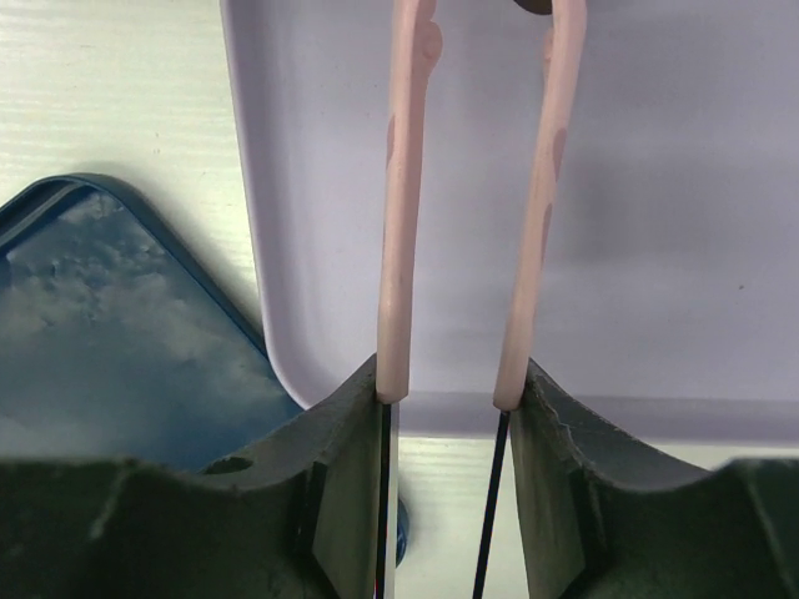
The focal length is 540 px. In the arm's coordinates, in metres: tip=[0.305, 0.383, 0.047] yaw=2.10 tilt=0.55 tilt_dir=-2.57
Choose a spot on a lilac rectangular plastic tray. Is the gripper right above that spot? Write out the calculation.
Lilac rectangular plastic tray: pixel (764, 283)
Where the gripper would land: (453, 316)
Offset right in the picture ≈ 0.099 m
Offset up in the picture ≈ 0.014 m
Picture right, in the arm's axes = (cos(yaw), sin(yaw)) = (cos(2.10), sin(2.10)) = (-0.505, 0.863)
Picture up, in the arm's axes = (-sin(yaw), cos(yaw)) = (-0.863, -0.505)
Move = offset right × picture right + offset up × picture up = 0.099 × (-0.505, 0.863) + 0.014 × (-0.863, -0.505) = (-0.062, 0.078) m
Goal = tip + move = (0.305, 0.383) + (-0.062, 0.078) = (0.243, 0.461) m
Distance to move = √((-0.062)² + 0.078²) = 0.100 m
Lined up (within 0.02 m)? 0.100 ≥ 0.02, so no
